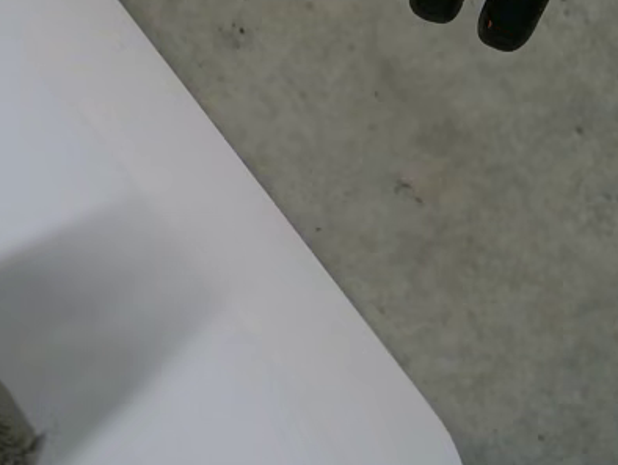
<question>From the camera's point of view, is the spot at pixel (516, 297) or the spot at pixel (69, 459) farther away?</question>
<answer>The spot at pixel (516, 297)</answer>
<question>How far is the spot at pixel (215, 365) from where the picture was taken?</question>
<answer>37.6 cm</answer>
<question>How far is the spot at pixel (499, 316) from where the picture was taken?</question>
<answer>56.7 cm</answer>
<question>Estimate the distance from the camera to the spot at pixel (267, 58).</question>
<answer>55.2 cm</answer>
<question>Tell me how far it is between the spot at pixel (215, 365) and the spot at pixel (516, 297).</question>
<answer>29.7 cm</answer>
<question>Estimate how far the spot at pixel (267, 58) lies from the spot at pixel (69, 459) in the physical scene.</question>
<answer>39.0 cm</answer>
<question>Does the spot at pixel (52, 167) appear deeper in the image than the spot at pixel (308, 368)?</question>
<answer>No</answer>
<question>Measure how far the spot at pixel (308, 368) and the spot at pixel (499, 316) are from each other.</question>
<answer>19.8 cm</answer>
